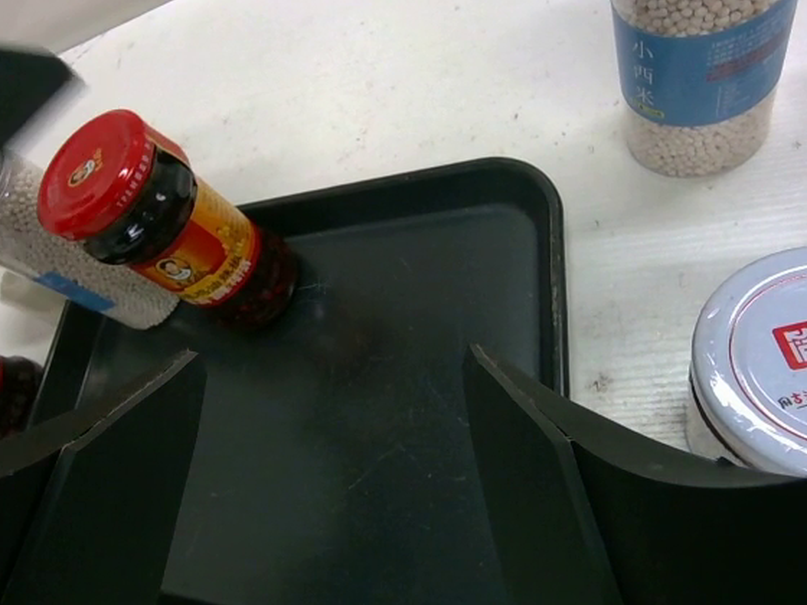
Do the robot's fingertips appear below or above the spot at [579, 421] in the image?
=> above
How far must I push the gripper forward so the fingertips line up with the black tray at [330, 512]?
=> 1.3 cm
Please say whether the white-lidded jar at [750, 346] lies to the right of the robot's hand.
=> yes
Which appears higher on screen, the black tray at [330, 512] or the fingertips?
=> the fingertips
